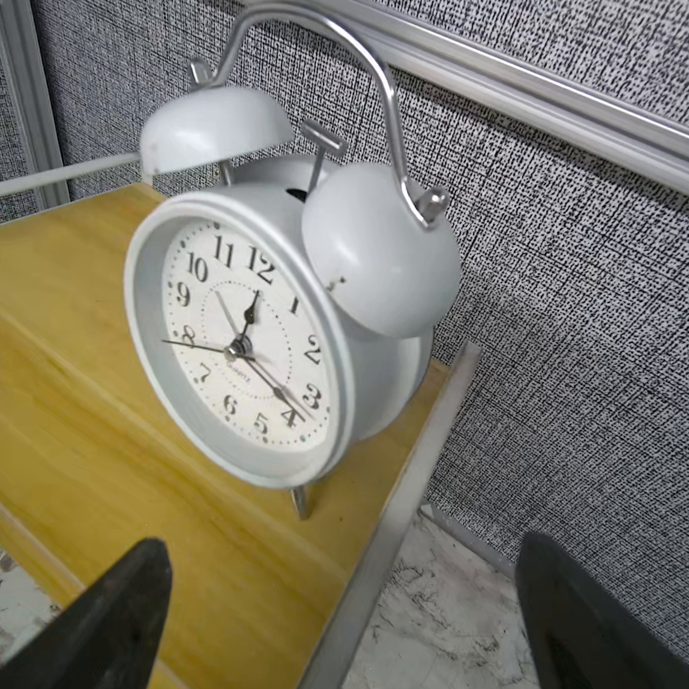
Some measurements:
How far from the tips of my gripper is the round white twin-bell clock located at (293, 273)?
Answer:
approximately 69 millimetres
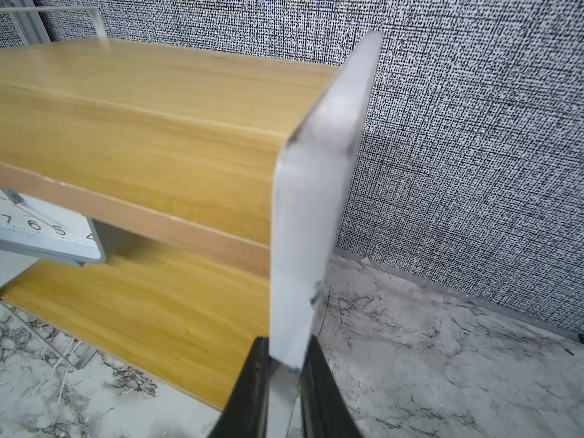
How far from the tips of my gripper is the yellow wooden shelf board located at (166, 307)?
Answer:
approximately 194 millimetres
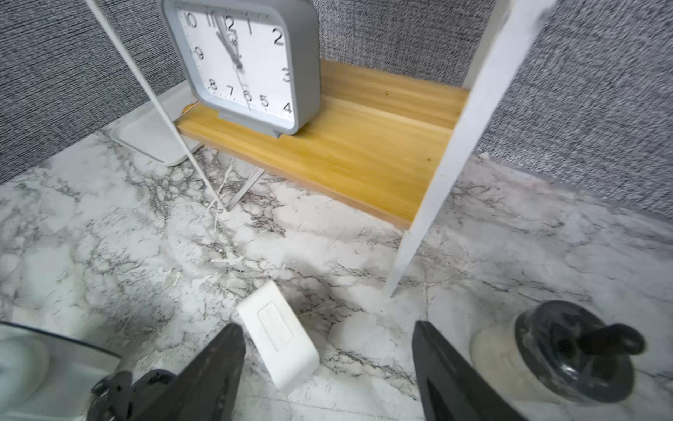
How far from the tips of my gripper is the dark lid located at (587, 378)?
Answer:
approximately 200 millimetres
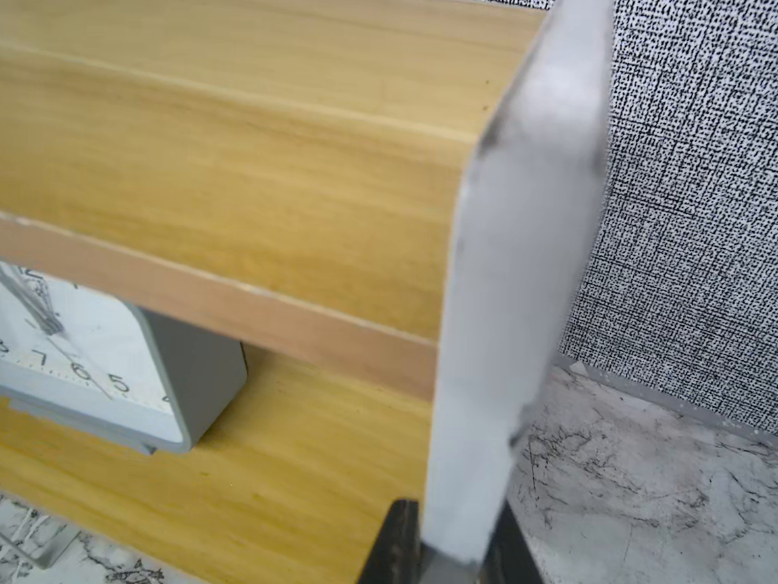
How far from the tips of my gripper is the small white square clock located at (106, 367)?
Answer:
approximately 190 millimetres
